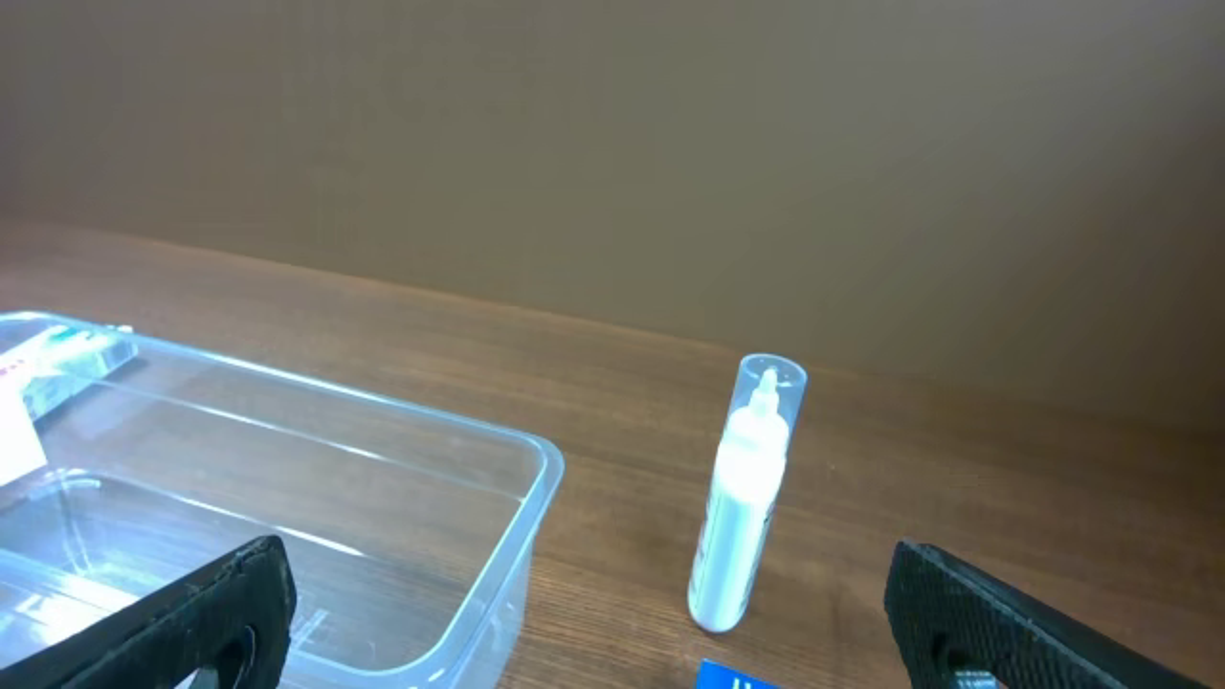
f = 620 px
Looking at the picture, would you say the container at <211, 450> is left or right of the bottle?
left
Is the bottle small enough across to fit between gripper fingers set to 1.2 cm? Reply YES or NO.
NO
